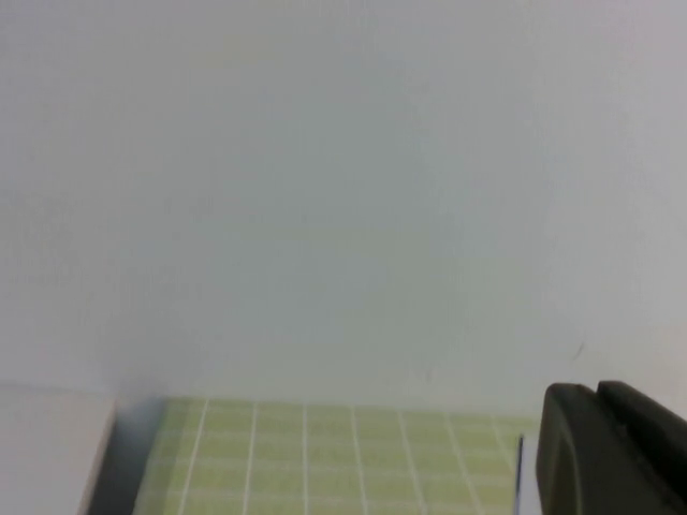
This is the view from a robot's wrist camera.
(1) What's the camera's distance to pixel (133, 181) (centimetres)? Round it.
Solution: 55 centimetres.
(2) Say the depth of pixel (522, 313). Report lengths in centimetres. Round it.
Solution: 63 centimetres.
(3) Could you estimate how far pixel (375, 347) is from the camera (centimetres)? Round it.
Solution: 64 centimetres.
